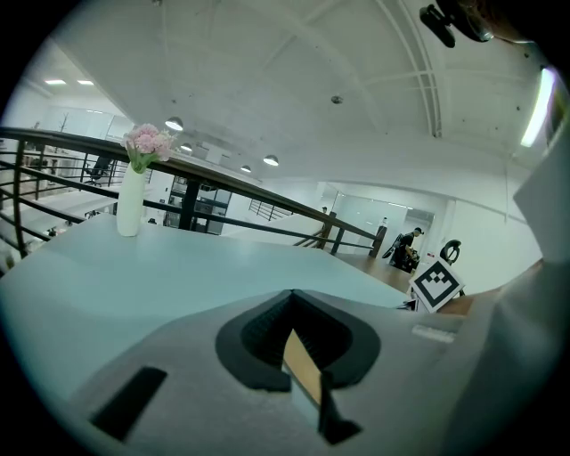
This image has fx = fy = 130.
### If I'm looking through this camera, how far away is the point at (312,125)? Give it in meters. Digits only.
3.249

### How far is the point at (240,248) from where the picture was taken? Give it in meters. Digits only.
0.511

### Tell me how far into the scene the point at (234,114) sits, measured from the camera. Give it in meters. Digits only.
3.354

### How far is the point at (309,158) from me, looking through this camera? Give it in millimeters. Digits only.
4179

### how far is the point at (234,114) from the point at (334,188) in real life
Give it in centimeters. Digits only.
445.4

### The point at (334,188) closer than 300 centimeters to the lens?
No.

